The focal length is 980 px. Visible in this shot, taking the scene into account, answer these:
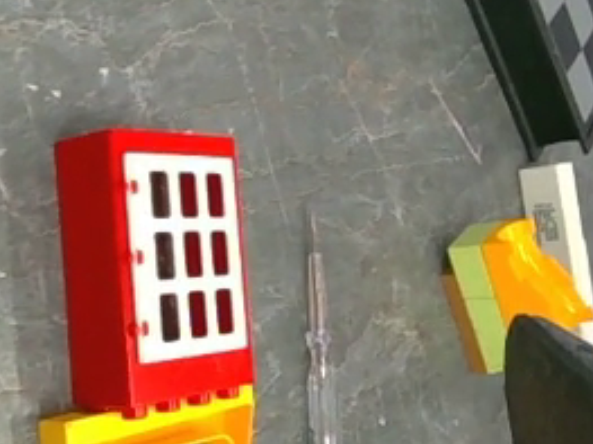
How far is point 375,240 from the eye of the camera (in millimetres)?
505

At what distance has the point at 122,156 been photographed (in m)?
0.333

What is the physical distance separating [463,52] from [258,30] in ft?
0.638

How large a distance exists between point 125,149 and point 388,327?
0.217 meters

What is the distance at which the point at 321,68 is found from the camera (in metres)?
0.485

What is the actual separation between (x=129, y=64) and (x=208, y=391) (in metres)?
0.132

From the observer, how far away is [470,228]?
1.841 ft

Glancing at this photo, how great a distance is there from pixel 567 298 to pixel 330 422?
166 millimetres

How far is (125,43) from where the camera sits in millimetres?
383

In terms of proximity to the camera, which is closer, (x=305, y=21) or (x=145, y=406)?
(x=145, y=406)

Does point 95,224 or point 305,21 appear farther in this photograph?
point 305,21

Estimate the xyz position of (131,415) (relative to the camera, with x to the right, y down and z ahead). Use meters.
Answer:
(-0.057, 0.066, 0.332)

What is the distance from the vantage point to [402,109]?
53.9cm

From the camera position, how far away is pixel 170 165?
0.349 m

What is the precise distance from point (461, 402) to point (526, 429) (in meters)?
0.427

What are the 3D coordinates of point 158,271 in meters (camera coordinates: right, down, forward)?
(-0.049, 0.017, 0.340)

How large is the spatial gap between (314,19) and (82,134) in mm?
166

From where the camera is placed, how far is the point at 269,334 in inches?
17.04

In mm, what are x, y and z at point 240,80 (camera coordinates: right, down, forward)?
(-26, -64, 436)

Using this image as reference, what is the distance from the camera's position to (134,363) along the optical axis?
32.7cm
